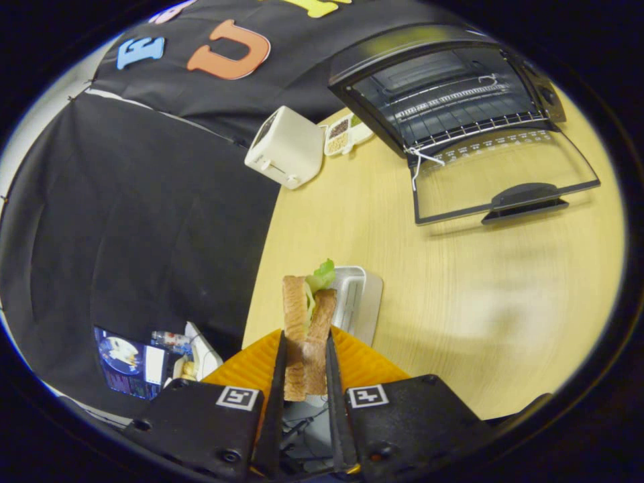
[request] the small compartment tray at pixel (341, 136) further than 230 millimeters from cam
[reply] yes
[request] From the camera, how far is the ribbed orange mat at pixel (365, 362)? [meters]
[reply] about 0.093 meters
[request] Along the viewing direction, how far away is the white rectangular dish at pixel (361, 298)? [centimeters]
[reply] about 26.2 centimeters
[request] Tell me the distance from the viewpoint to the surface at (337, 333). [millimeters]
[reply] about 131 millimeters
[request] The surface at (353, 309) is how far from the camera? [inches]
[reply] about 11.7 inches
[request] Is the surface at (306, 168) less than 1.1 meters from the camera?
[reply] yes
